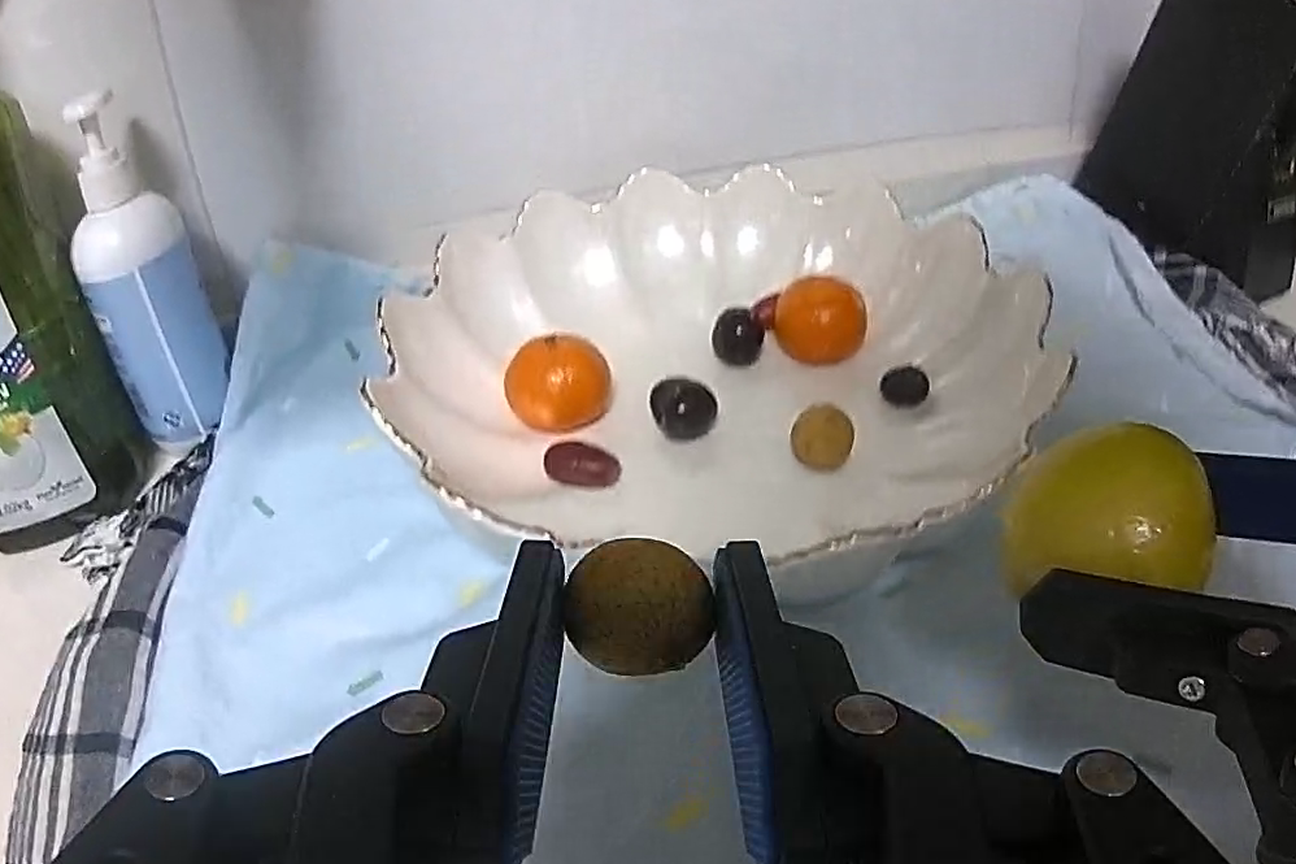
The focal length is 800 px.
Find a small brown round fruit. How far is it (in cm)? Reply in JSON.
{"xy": [638, 604], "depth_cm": 11.0}
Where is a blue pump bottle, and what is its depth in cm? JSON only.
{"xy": [147, 299], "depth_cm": 31.6}
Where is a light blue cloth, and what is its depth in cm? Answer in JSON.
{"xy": [311, 571], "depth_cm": 29.7}
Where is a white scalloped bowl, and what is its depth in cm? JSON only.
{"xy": [982, 282], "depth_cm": 34.4}
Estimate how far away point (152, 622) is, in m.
0.266
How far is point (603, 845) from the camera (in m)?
0.202
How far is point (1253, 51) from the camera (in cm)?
33.5
